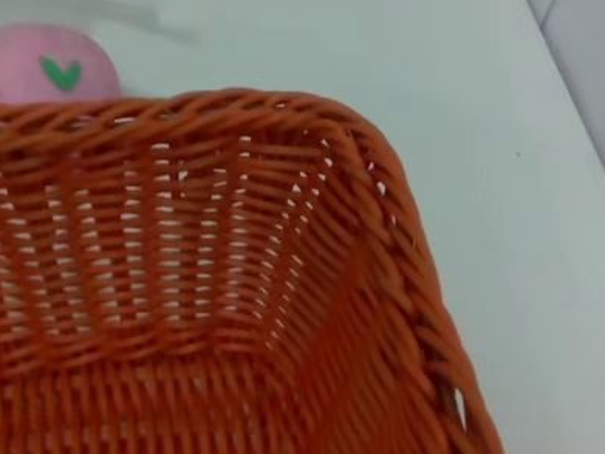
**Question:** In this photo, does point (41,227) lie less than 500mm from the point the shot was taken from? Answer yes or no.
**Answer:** Yes

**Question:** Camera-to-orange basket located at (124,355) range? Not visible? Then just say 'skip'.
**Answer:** 378mm

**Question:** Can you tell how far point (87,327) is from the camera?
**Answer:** 370mm

